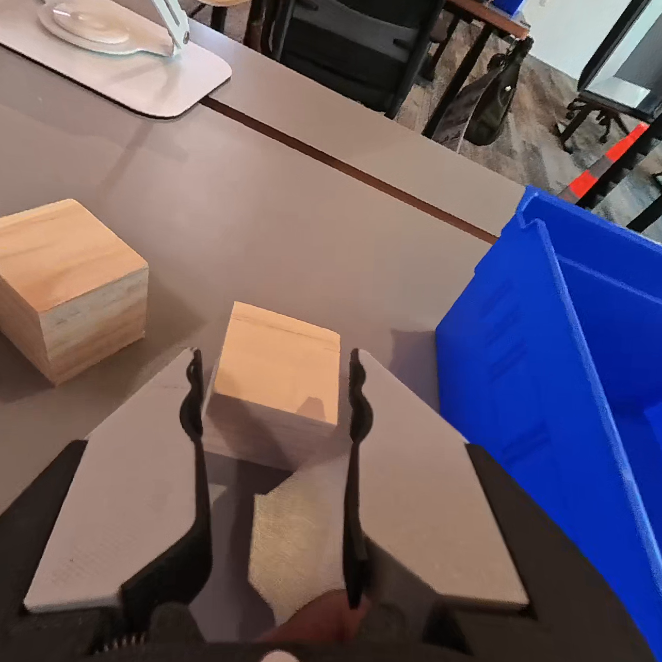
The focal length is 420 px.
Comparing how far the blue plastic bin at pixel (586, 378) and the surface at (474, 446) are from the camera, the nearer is the surface at (474, 446).
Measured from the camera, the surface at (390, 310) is 0.310 m away.
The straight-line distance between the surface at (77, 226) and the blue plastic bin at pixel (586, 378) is 0.207 m.
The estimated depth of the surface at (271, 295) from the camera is 0.271 m.
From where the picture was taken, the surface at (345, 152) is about 0.448 m away.
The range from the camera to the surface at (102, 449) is 0.081 m.
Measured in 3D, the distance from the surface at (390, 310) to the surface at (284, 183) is 0.145 m.
